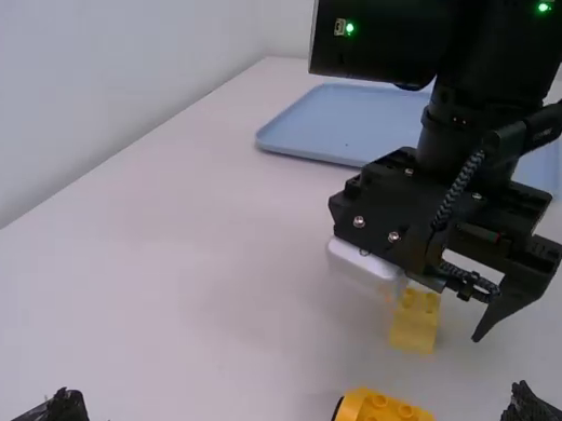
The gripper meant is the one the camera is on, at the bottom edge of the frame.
**Estimate the straight-line distance from the gripper tips to the light yellow block at (416, 313). Tell me briefly.**
23 cm in a straight line.

